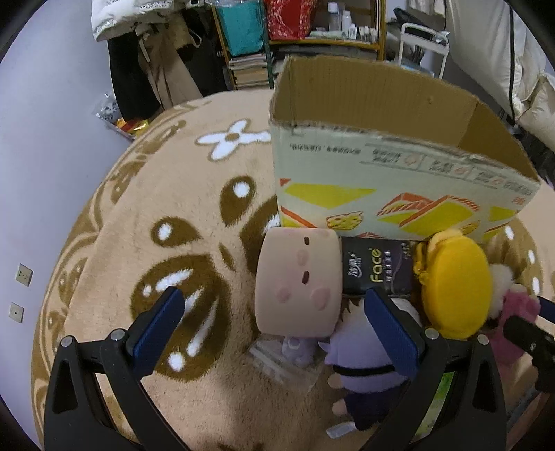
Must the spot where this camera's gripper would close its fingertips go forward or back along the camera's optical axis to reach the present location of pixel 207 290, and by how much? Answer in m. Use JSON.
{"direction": "forward", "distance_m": 0.045}

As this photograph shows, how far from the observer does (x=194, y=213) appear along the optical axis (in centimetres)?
21.0

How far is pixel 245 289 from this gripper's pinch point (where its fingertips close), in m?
0.053

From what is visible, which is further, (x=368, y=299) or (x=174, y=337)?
(x=174, y=337)

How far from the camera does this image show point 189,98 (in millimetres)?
828

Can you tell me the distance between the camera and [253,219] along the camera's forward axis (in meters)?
0.204

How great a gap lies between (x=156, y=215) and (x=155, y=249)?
0.043 metres

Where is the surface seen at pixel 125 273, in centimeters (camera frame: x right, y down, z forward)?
(-16.3, 5.1, 18.8)

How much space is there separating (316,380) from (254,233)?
0.140 meters

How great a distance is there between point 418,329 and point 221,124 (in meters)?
0.341

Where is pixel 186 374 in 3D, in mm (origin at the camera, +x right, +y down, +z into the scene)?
(-76, 128, 141)

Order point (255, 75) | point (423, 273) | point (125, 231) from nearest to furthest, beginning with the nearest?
point (423, 273) → point (125, 231) → point (255, 75)

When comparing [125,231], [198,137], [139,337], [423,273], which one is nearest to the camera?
[139,337]

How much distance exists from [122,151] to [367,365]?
1.292 metres

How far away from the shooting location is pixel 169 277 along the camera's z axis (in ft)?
0.594

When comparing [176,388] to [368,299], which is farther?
[176,388]

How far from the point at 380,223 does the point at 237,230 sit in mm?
126

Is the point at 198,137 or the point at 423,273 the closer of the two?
the point at 423,273

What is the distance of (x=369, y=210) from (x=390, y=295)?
2.64 inches

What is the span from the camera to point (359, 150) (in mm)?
94

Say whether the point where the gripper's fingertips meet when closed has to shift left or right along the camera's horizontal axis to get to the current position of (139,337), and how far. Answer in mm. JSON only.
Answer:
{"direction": "left", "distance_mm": 52}

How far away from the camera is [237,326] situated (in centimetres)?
16.0

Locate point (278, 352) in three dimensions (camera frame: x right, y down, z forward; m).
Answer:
(0.003, 0.098, 0.146)

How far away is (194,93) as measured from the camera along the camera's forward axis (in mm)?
812

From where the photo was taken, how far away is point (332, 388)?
126mm

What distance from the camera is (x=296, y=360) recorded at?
0.136 metres

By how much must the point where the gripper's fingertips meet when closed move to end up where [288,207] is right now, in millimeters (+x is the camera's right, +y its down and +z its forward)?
(10, -48, 18)
